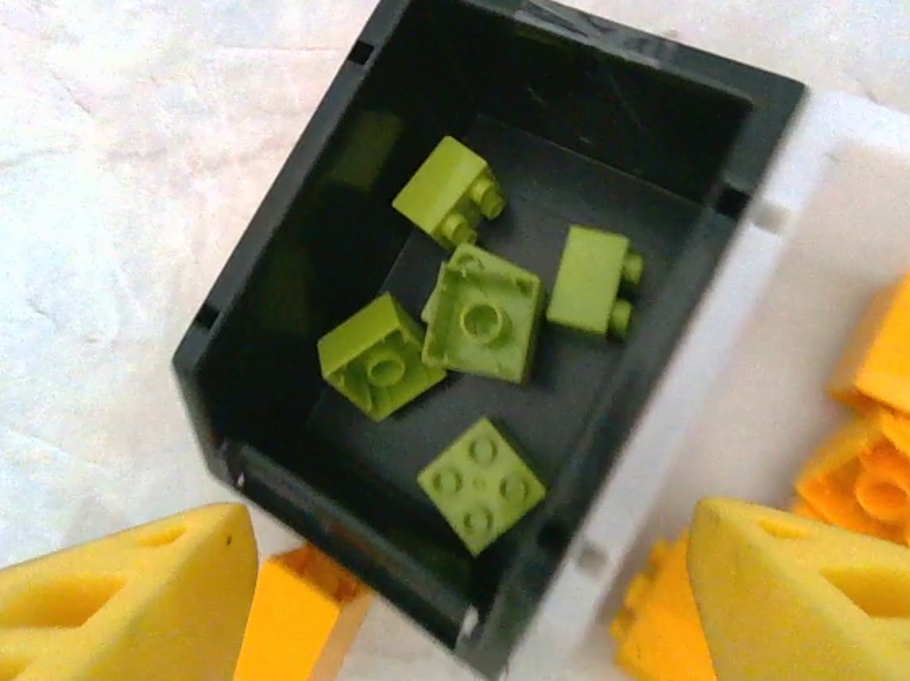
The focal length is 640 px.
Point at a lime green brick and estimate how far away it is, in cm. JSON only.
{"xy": [455, 190], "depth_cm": 21.9}
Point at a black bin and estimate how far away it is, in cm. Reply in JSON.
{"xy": [617, 128], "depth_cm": 20.6}
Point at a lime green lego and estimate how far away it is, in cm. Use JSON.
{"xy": [476, 482], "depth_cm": 21.0}
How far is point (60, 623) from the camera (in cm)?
7.2
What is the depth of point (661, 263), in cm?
22.7
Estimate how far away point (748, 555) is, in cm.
7.5
